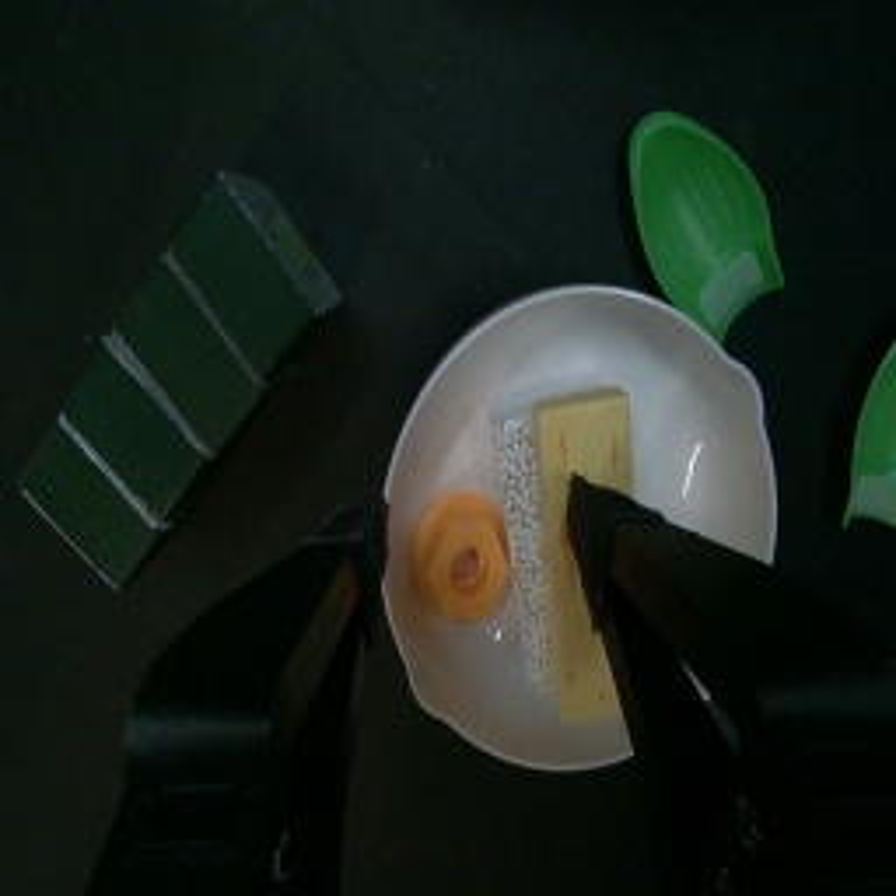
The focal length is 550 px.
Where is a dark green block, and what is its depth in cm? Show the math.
Pixel: (68, 488)
Opposite edges: (60, 533), (111, 484)
Size in pixels = √((111 - 60)² + (533 - 484)²) = 71 px
Physical size ≈ 1.9 cm
Distance from the camera = focal length · physical size / size in pixels = 550 · 1.9 / 71 = 14.7 cm
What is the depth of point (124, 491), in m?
0.154
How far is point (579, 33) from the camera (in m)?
0.171
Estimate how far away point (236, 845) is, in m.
0.066
